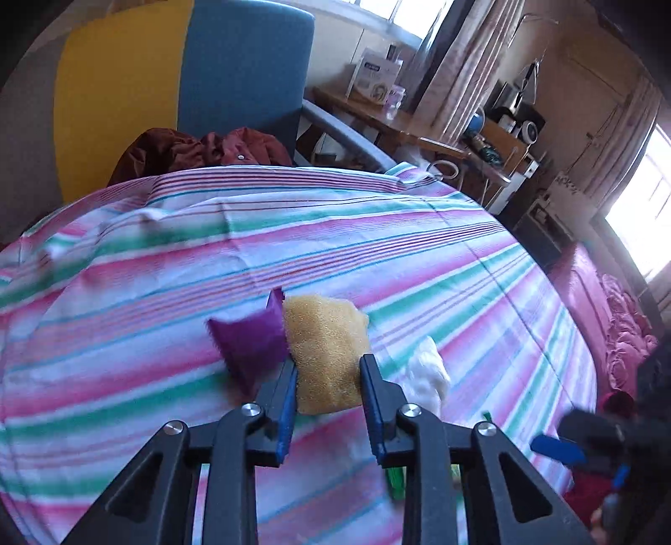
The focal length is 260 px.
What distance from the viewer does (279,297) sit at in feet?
0.570

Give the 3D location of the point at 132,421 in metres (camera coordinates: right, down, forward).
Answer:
(-0.128, 0.084, 0.115)

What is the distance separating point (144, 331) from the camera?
0.501 ft

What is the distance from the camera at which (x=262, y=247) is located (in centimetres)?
23.5

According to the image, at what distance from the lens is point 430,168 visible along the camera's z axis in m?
0.806

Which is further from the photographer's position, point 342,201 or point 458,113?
point 458,113

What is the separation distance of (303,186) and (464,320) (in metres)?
0.253

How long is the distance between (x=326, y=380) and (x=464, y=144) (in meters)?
1.724

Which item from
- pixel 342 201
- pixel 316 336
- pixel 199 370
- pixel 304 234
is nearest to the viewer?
pixel 316 336

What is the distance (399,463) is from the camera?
2.47 inches

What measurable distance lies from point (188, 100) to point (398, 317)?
27.61 inches

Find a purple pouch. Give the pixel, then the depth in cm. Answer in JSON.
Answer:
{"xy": [249, 342], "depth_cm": 15.0}

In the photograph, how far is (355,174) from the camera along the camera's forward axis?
375mm

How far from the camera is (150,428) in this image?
11.8 centimetres

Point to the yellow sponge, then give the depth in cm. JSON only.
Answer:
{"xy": [327, 356], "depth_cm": 11.1}

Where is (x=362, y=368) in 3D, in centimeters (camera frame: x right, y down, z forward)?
(1.4, 3.3, 10.7)

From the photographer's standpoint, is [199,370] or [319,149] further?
[319,149]

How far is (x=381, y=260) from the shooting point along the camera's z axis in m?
0.276

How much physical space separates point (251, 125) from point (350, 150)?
30.9 cm
